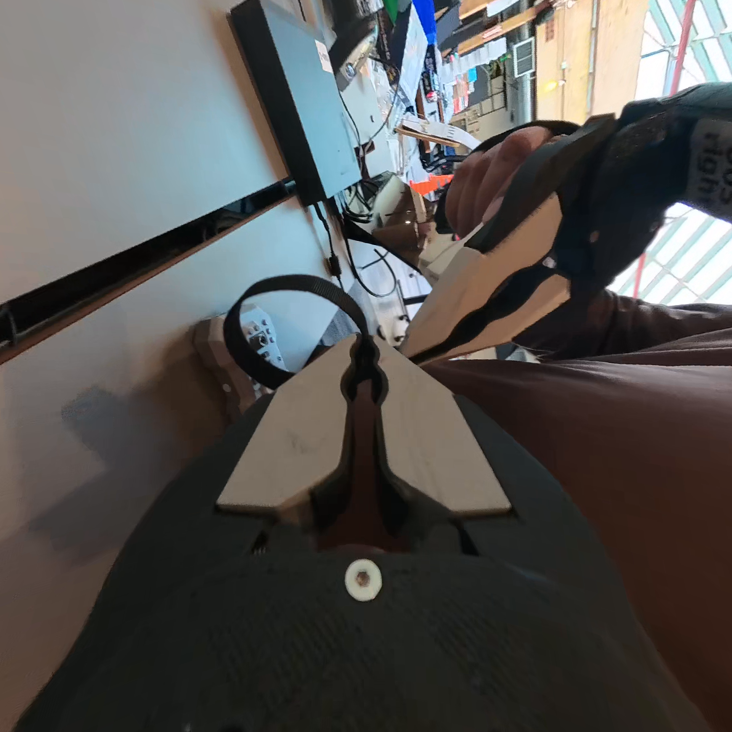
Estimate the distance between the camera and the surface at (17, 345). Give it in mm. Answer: 149
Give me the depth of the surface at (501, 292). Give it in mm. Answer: 168
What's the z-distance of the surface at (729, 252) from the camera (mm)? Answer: 4375
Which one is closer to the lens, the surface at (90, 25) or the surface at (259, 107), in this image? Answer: surface at (90, 25)
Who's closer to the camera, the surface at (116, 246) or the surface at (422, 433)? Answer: surface at (422, 433)
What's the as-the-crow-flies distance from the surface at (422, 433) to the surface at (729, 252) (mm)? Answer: 6915
